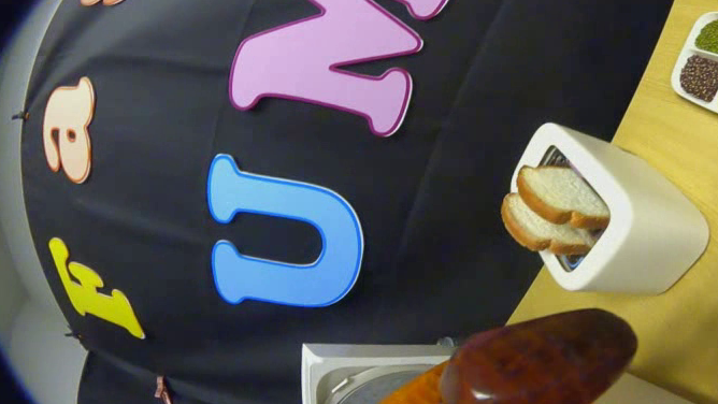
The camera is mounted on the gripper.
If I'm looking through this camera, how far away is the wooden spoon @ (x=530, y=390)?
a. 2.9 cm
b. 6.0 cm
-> b
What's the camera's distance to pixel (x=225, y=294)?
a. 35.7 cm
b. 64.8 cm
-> b
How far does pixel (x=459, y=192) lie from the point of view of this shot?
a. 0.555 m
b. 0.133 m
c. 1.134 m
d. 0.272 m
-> a
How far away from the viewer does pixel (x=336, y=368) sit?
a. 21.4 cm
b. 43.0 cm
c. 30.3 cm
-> c
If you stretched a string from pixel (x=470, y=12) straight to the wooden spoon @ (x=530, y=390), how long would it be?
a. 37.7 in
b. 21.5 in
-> b
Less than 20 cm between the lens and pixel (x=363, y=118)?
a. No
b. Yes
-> a
